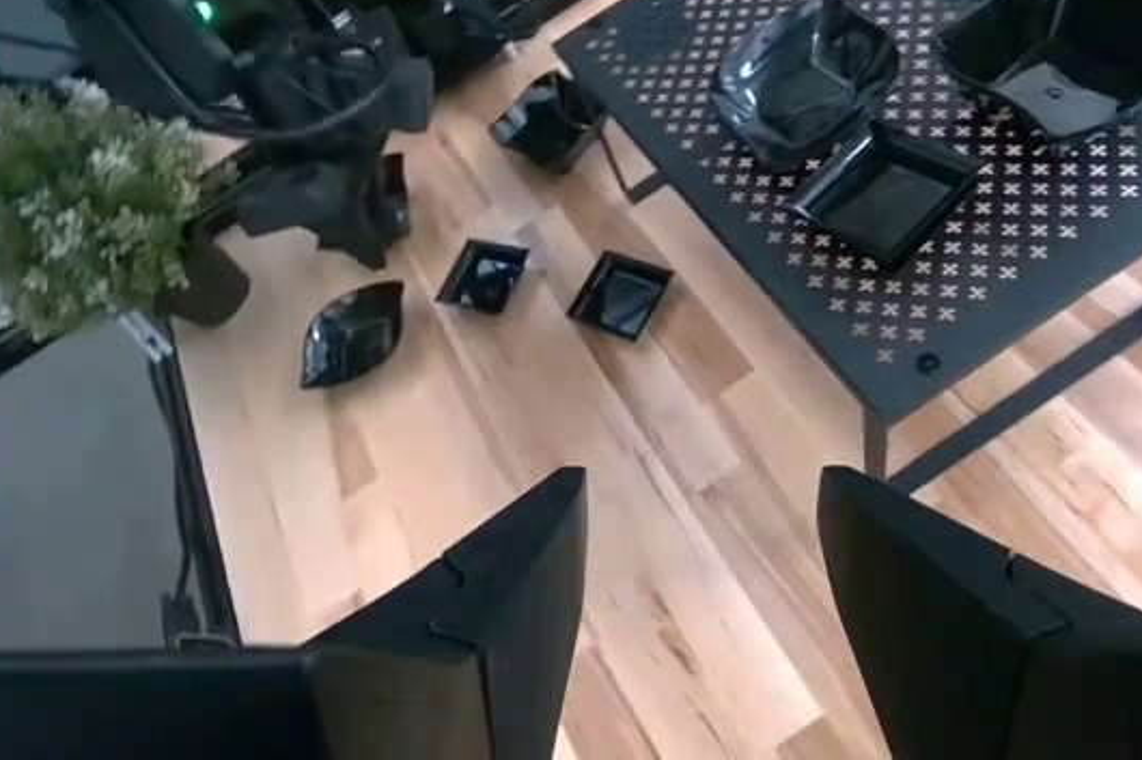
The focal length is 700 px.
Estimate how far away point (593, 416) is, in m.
0.491
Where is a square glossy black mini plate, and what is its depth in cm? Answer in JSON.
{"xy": [884, 190], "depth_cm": 31.7}
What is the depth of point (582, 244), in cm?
56.1
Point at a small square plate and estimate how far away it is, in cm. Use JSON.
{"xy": [488, 268], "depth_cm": 56.2}
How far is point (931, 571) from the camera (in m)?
0.071
